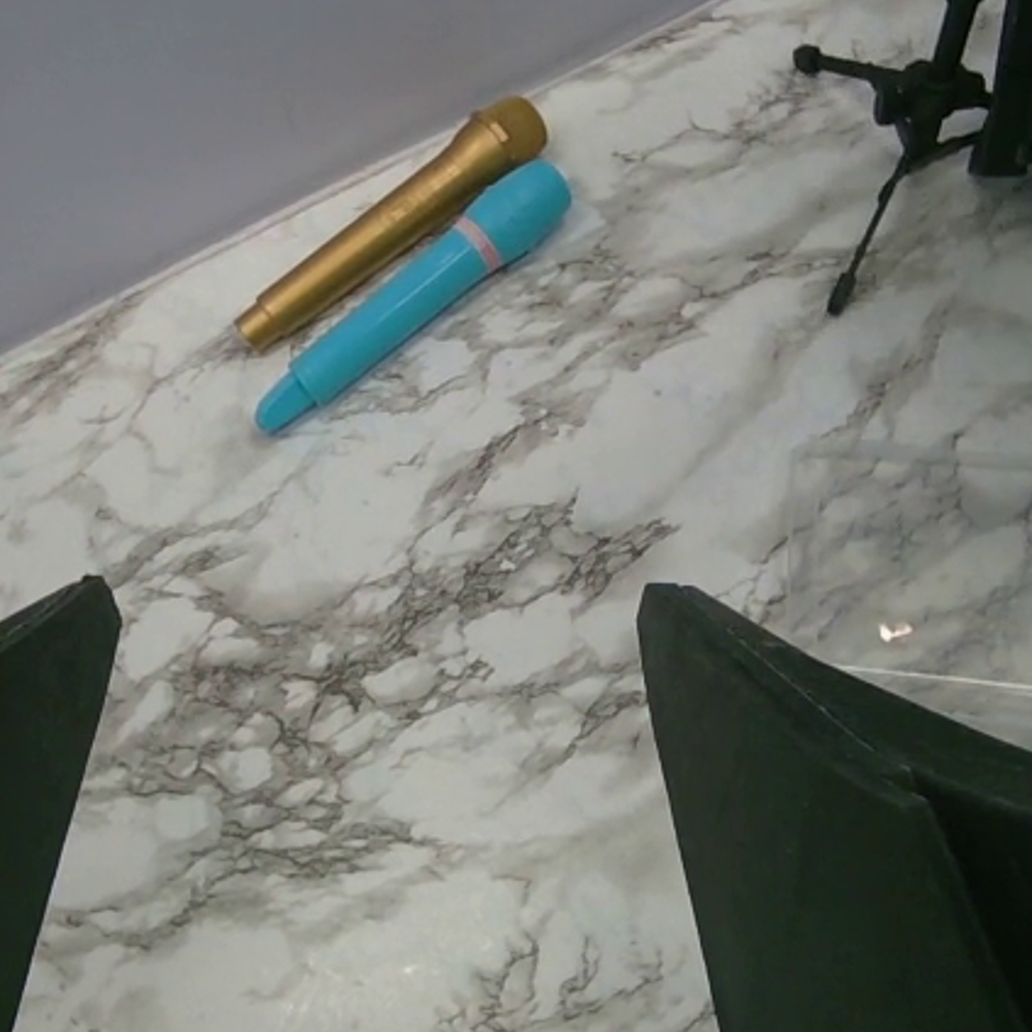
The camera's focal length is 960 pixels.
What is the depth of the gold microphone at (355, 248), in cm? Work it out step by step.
Physical size: about 23.4 cm
Edges: (239, 336), (538, 112)
Size in the image = sqrt((538 - 239)^2 + (336 - 112)^2) = 374 px
Depth = focal length * physical size / size in the image = 960 * 23.4 / 374 = 60.1 cm
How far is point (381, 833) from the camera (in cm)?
47.2
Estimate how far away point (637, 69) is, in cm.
64.6
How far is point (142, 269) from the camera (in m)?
0.67
